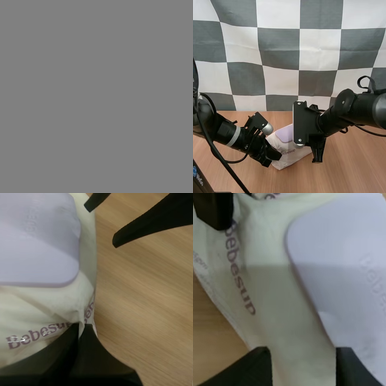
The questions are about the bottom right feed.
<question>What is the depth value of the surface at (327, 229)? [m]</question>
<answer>0.136 m</answer>
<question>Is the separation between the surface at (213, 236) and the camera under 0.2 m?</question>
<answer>Yep</answer>
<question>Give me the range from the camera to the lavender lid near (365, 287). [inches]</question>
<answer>5.5 in</answer>
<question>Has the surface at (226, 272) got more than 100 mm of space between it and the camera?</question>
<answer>Yep</answer>
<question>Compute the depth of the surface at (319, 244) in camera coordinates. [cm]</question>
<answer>13.4 cm</answer>
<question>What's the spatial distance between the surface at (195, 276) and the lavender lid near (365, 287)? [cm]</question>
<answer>11.5 cm</answer>
